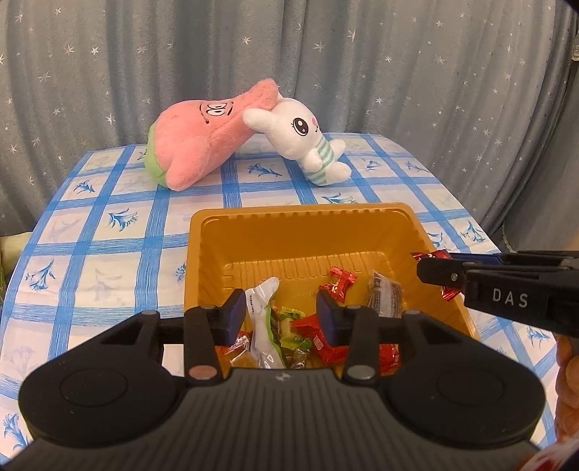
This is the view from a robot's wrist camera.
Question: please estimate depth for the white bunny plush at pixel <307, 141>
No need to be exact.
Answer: Roughly 39 cm.

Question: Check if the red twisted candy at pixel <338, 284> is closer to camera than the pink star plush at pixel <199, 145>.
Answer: Yes.

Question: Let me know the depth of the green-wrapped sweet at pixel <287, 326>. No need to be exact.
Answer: About 25 cm.

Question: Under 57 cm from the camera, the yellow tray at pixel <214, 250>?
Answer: Yes.

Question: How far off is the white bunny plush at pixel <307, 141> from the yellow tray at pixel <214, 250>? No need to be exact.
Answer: About 21 cm.

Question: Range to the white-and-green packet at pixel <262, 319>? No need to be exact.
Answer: The camera is 25 cm from the white-and-green packet at pixel <262, 319>.

